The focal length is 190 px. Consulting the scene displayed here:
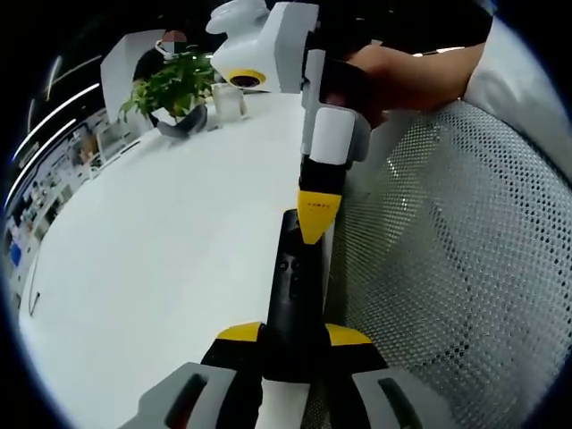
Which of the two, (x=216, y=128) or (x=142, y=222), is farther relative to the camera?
(x=216, y=128)

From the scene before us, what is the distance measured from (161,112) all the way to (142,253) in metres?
0.554

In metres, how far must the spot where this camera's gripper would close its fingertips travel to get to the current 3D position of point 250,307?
0.036

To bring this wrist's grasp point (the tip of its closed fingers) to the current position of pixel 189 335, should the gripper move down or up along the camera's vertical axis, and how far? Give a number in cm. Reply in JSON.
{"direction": "down", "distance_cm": 3.4}

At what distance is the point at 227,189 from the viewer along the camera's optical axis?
24.8 centimetres

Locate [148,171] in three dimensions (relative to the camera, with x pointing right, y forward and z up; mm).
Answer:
(-348, 332, 137)

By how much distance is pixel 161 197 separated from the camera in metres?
0.249

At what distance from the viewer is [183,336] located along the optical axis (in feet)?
0.376

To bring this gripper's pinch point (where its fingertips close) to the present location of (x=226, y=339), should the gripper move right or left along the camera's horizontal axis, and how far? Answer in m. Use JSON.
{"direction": "left", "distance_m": 0.032}

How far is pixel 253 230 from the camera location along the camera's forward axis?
0.630 ft

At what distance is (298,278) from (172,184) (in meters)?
0.282

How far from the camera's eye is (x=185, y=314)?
0.422 feet

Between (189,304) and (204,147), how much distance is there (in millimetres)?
377

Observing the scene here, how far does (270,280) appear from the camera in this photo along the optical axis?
15.2 centimetres

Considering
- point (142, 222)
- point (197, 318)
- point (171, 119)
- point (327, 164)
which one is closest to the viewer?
point (327, 164)

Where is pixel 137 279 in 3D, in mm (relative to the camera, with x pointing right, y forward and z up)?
(-175, 148, -55)

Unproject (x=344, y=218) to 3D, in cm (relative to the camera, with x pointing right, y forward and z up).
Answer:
(5.5, 20.7, 1.2)

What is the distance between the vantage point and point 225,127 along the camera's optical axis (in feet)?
1.569

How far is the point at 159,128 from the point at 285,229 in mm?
546

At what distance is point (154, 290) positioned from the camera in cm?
14.1

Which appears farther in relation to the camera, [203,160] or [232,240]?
[203,160]

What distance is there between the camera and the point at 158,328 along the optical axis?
116 mm

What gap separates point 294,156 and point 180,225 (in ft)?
0.687

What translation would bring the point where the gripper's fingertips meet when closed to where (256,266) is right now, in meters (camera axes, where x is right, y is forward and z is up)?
(-0.032, 0.037, 0.017)

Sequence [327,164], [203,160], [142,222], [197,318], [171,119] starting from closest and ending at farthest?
[327,164]
[197,318]
[142,222]
[203,160]
[171,119]

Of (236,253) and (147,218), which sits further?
(147,218)

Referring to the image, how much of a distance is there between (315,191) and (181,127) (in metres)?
0.606
